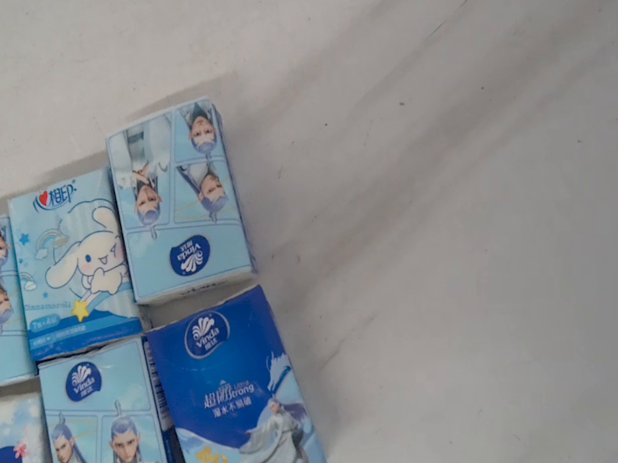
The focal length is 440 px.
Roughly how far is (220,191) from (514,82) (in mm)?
130

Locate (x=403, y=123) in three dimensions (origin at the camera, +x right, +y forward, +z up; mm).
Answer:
(38, 216, 43)

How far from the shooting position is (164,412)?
6.75 inches

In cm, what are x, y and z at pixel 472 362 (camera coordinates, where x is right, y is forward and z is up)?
(6.2, 19.6, -5.0)

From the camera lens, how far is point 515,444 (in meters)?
0.19

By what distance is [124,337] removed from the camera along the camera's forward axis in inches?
6.86

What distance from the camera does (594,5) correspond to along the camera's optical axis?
0.736 feet

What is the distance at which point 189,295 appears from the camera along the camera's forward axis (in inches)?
7.35

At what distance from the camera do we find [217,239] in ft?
0.58

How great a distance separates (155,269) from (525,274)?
0.15 metres

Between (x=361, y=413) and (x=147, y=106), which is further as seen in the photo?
(x=147, y=106)

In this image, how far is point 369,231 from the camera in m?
0.21

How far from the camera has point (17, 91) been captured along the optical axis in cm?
22.3

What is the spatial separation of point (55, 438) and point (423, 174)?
189 millimetres

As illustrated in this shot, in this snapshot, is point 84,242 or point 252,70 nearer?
point 84,242

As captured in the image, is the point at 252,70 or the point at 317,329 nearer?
the point at 317,329

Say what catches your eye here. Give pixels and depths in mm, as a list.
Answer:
- tissues (102, 314): 172 mm
